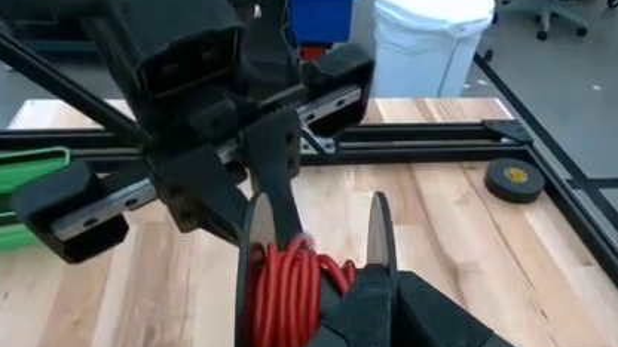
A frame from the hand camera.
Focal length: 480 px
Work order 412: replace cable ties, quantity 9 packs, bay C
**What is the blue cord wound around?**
The cord is red, wound on a spool.

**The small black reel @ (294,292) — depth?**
approx. 11.5 cm

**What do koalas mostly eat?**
Koalas mostly eat eucalyptus leaves.

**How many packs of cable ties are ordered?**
The work order lists 9 packs of cable ties.

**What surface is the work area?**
A light wooden tabletop

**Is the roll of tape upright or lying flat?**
The roll of tape is lying flat.

